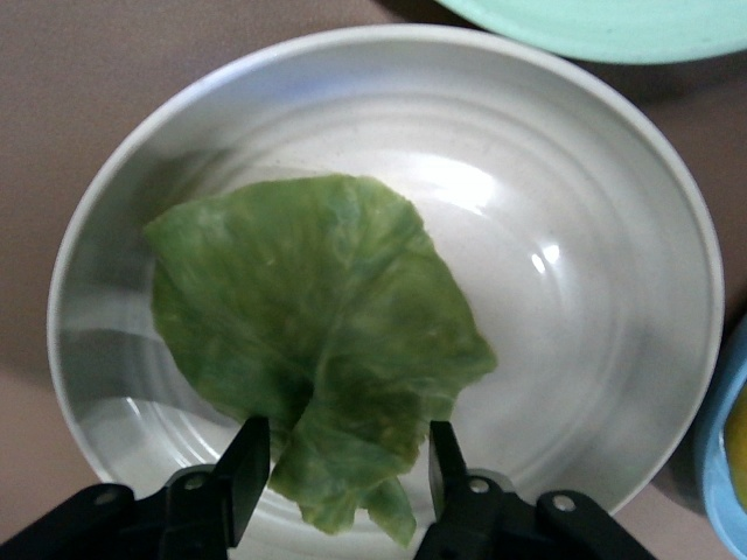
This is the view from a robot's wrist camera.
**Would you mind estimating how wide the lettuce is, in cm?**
Around 8.5 cm.

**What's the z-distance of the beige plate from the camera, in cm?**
Around 14.2 cm.

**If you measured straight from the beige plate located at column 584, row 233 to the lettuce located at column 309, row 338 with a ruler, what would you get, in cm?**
Around 9.1 cm.

